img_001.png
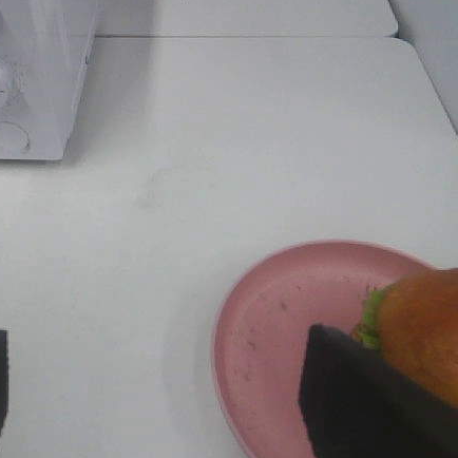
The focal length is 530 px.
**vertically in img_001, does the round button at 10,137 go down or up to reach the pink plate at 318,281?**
down

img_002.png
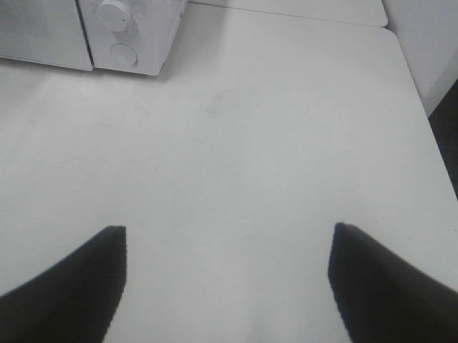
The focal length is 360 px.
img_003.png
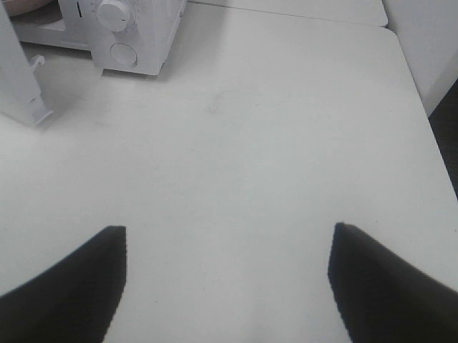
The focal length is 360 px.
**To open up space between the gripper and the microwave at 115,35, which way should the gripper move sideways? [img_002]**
right

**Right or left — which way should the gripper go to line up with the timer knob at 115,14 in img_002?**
left

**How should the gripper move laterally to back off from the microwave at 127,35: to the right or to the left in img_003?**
right

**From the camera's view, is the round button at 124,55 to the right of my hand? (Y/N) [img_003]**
N

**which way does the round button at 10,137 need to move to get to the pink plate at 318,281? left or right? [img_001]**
right

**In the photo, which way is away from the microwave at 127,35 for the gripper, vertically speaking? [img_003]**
down

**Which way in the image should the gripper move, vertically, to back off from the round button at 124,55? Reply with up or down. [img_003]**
down

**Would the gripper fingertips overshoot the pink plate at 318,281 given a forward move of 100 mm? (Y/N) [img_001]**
N

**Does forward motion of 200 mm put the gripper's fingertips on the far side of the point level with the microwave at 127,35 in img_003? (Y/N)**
N

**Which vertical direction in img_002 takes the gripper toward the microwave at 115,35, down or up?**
up

